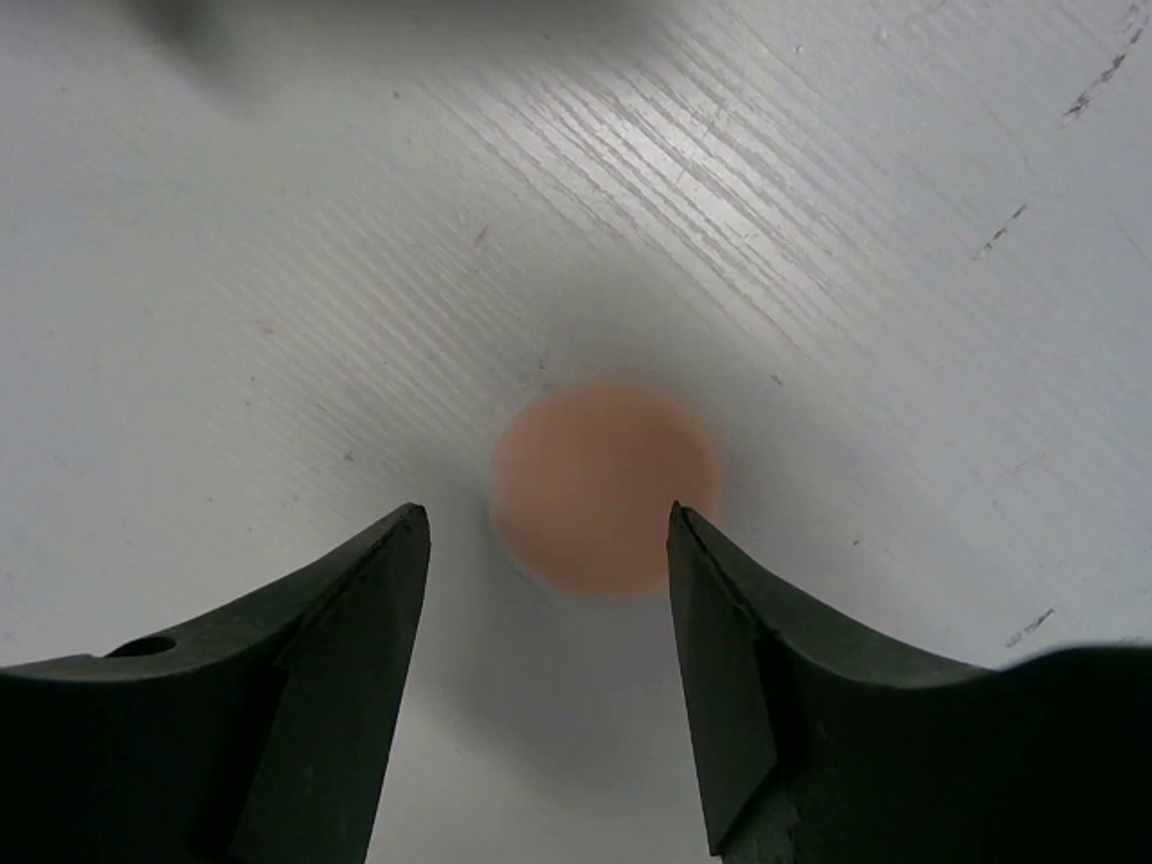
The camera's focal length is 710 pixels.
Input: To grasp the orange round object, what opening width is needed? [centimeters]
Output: 5.9
